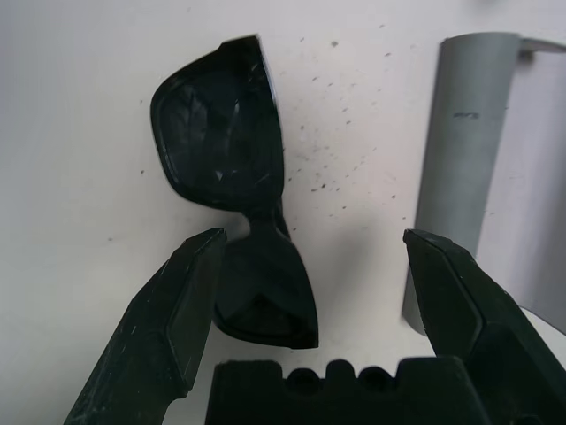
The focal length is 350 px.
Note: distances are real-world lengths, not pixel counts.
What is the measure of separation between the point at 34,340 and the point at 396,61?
206 millimetres

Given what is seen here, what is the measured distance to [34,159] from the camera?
132 mm

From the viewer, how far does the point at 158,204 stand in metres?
0.150

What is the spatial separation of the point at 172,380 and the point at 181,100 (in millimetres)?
99

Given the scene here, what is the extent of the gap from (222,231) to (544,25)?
0.190m

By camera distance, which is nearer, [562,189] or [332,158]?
[332,158]

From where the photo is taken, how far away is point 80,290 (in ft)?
0.499

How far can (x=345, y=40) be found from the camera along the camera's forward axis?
15.0cm

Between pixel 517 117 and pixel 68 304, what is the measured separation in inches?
9.46

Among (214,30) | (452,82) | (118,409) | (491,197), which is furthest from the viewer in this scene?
(491,197)

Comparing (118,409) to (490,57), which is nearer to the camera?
(118,409)

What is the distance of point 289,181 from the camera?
0.163 m

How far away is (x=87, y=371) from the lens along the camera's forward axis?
0.542 ft

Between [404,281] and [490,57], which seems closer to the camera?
[490,57]

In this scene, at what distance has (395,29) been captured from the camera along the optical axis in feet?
0.505

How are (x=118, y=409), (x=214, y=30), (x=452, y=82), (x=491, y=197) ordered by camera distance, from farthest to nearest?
(x=491, y=197) → (x=452, y=82) → (x=214, y=30) → (x=118, y=409)

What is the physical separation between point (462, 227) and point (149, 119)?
150 mm

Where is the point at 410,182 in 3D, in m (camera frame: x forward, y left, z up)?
(0.181, -0.069, 0.015)

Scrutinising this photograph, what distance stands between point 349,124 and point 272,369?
127 millimetres

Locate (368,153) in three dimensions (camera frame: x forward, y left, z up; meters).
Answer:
(0.170, -0.044, 0.028)

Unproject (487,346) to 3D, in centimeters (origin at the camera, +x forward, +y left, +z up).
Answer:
(7.7, -4.7, -3.0)

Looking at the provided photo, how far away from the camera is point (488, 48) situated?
5.90 inches

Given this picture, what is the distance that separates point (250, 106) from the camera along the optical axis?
0.441ft
